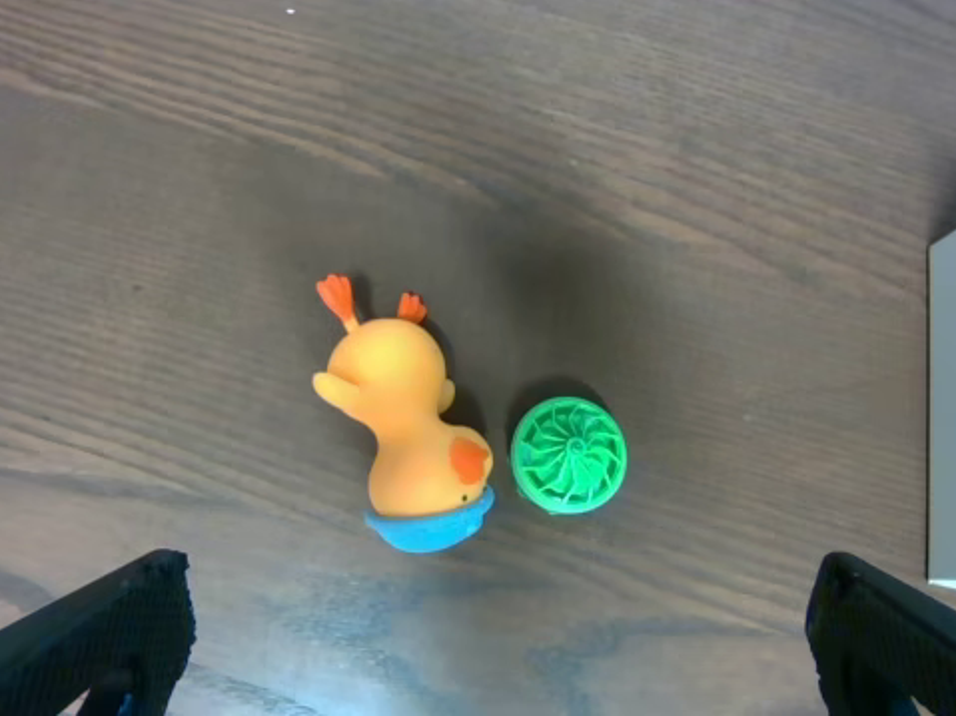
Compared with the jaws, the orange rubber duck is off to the left.
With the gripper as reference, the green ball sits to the right.
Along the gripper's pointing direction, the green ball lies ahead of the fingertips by 0.17 m.
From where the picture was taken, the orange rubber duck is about 0.27 m away.
